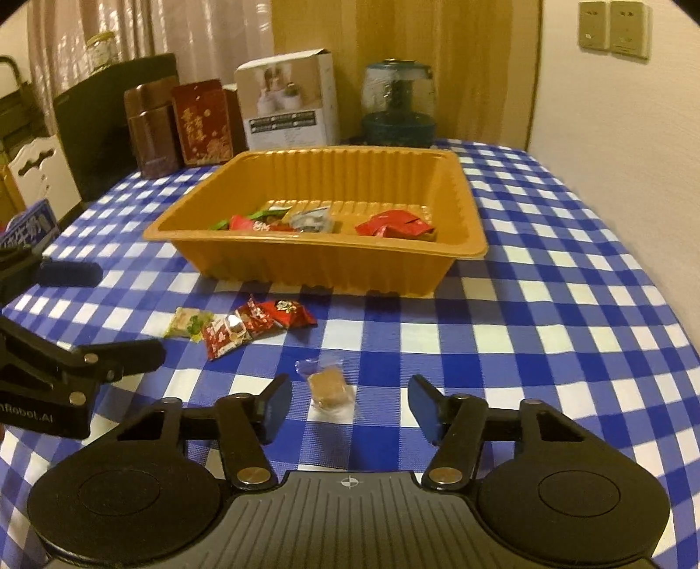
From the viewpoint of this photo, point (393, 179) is 36 cm away.
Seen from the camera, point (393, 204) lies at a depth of 37 cm.
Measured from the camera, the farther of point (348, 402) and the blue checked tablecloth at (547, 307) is the blue checked tablecloth at (547, 307).
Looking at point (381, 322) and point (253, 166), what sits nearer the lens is point (381, 322).
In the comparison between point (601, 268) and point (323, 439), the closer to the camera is point (323, 439).
